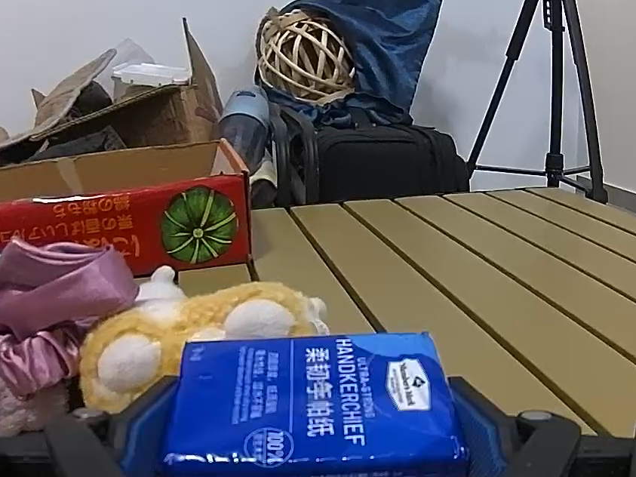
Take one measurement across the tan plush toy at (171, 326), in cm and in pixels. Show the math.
True span ≈ 8.5 cm
Edge pixels: (80, 361), (285, 285)
Apparent span = sqrt((285 - 80)^2 + (361 - 285)^2) = 219 px
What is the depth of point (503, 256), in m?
0.429
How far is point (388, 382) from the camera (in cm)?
12.8
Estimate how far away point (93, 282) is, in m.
0.201
